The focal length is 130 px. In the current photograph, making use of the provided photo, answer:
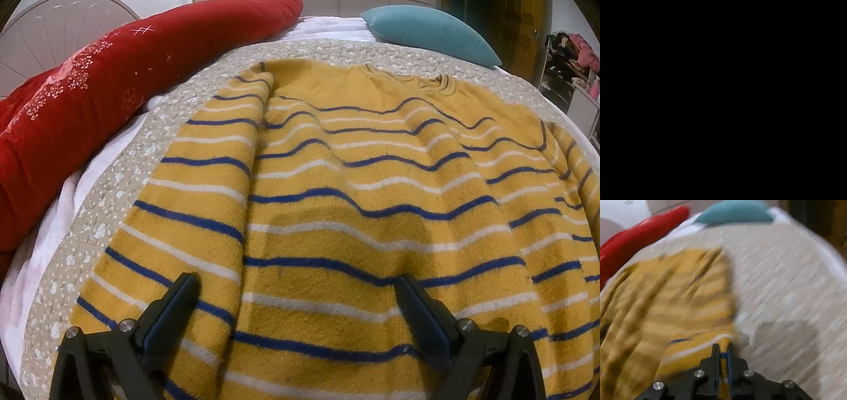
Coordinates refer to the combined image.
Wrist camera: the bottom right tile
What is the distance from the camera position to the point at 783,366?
135 mm

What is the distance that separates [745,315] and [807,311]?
0.10 meters

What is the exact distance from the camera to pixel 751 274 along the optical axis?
10.65 inches

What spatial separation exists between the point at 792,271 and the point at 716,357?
0.25 m

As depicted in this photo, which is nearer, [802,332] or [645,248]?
[802,332]

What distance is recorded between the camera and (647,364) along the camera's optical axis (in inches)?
6.00

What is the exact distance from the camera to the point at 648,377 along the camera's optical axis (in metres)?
0.14

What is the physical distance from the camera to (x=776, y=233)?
421mm

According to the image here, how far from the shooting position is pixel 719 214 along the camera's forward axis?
0.57m

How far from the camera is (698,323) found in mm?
180

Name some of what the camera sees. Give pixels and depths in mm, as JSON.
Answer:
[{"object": "beige dotted bedspread", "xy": [798, 285], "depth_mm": 223}, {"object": "sweater", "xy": [662, 302], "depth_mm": 242}]

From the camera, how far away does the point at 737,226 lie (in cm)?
53.8

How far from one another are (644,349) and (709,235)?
0.47 m

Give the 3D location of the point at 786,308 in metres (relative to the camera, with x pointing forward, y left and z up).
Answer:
(0.196, -0.102, -0.011)

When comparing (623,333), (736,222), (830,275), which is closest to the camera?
(623,333)

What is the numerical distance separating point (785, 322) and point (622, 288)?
0.46 metres

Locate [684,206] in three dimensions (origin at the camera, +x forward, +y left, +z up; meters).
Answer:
(1.024, 0.381, 0.953)

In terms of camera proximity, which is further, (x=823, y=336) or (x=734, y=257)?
(x=734, y=257)
